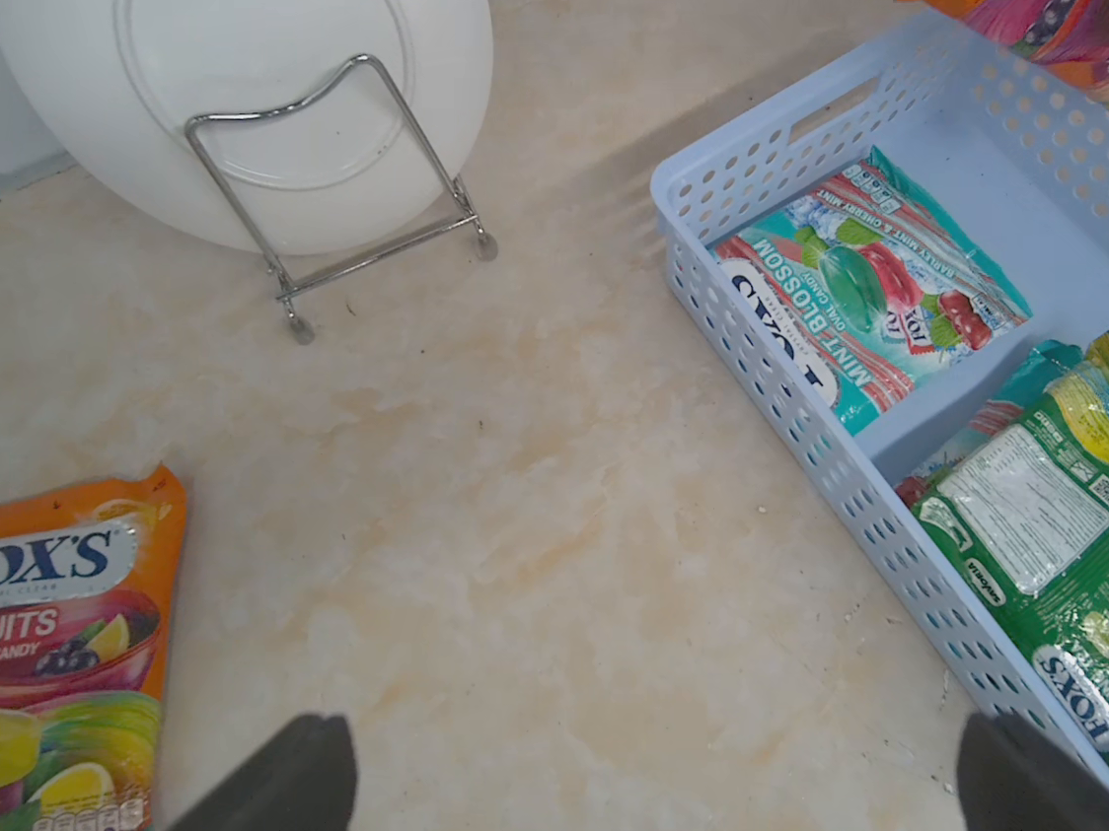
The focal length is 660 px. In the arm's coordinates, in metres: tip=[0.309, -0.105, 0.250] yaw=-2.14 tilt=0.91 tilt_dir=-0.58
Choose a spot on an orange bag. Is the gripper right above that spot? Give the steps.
Orange bag: pixel (4, 755)
Going straight down, the gripper lands at: (630, 701)
Gap right in the image ≈ -0.263 m
Gap up in the image ≈ -0.019 m
Image right, in the arm's axes = (cos(yaw), sin(yaw)) = (cos(-2.14), sin(-2.14)) = (-0.539, -0.842)
Image up, in the arm's axes = (-sin(yaw), cos(yaw)) = (0.842, -0.539)
Move = gap right · image right + gap up · image up = -0.263 · (-0.539, -0.842) + (-0.019) · (0.842, -0.539) = (0.126, 0.232) m
Target = tip + move = (0.309, -0.105) + (0.126, 0.232) = (0.435, 0.127) m
Distance to move = √(0.126² + 0.232²) = 0.264 m
Lined up (within 0.02 m)? 0.264 ≥ 0.02, so no
